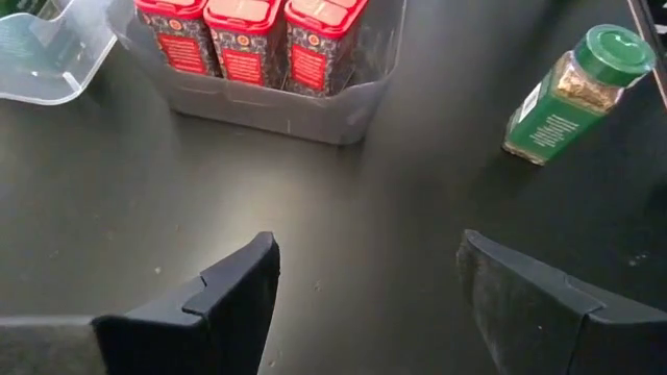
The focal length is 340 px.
The distance separating the jar @ [568, 94] from the fingertips is 22.2 cm.
